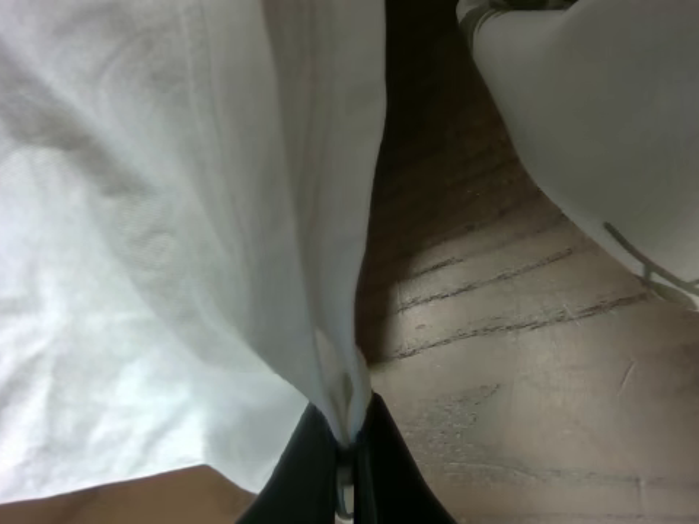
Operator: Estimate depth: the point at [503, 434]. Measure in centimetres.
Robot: ~14.0 cm
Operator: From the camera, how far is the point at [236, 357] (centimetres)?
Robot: ~15.1 cm
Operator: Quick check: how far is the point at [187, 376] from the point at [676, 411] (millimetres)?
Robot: ~148 mm
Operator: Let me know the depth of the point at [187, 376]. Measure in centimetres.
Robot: ~16.4 cm
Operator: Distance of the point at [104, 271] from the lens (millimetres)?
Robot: ~151 mm
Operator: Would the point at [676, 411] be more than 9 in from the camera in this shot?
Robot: no
